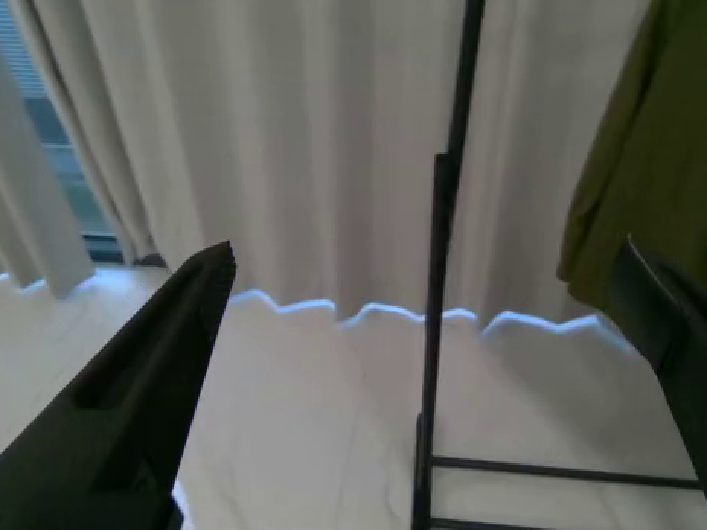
Prompt: How far does pixel x=239, y=351 lie from the point of view of this shot in millimetres? Answer in JSON.
Response: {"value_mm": 1416}

Prompt: How far does pixel x=35, y=63 lie from the point of view of this shot in millimetres? Answer in JSON.
Response: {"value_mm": 1297}

Prompt: How far does pixel x=552, y=453 lie from the point of view of this shot in millimetres? Answer in JSON.
Response: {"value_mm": 1112}

Prompt: How far does pixel x=473, y=507 lie from the point of view of this shot in millimetres? Answer in JSON.
Response: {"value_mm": 1007}

Prompt: How far does pixel x=354, y=425 lie from the point of view of this shot in millimetres? Answer in JSON.
Response: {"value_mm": 1197}

